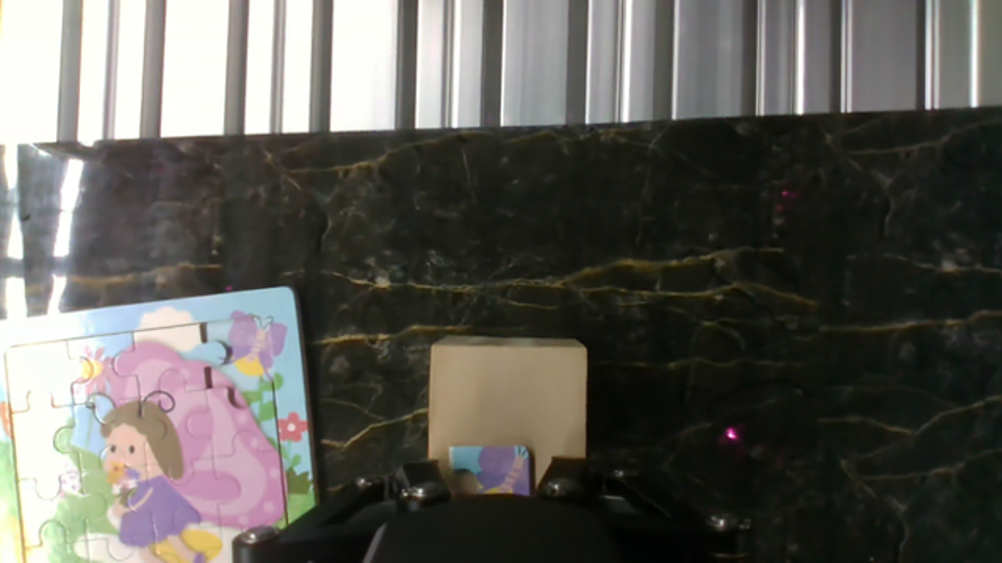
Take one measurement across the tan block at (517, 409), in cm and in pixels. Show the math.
Real size ≈ 5.7 cm
Edge pixels: (429, 407), (584, 411)
Size in pixels = sqrt((584 - 429)^2 + (411 - 407)^2) = 155 px
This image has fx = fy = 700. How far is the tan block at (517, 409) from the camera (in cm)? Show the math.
Distance from the camera = focal length * real size / size in pixels = 700 * 5.7 / 155 = 25.7 cm
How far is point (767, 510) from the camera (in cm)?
31.4
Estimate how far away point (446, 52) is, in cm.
32.8
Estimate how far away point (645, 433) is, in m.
0.317
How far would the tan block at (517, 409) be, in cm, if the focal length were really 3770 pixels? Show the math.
Distance from the camera = focal length * real size / size in pixels = 3770 * 5.7 / 155 = 138.6 cm
